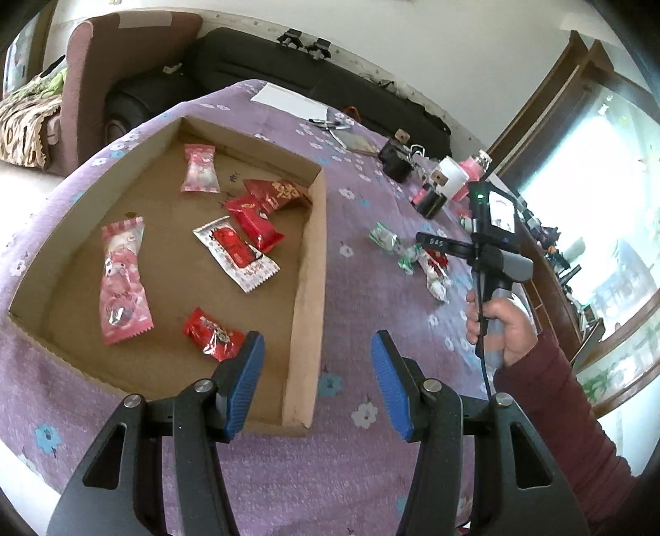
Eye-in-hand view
the smaller pink packet near (199, 169) distance to camera	0.226 m
foreground pick, the small red candy near (212, 331) vs pixel (331, 288)	The small red candy near (212, 331)
pixel (397, 283) range from camera	0.299 m
closest to lens, the red packet near (253, 222) or the long pink packet near (122, 280)	The long pink packet
camera-nearest of the purple flowered cloth near (363, 297) and the shallow cardboard tray near (307, 289)	The shallow cardboard tray
pixel (365, 452) distance to camera	0.158 m
pixel (269, 83) behind pixel (144, 414) (depth)	0.497 m
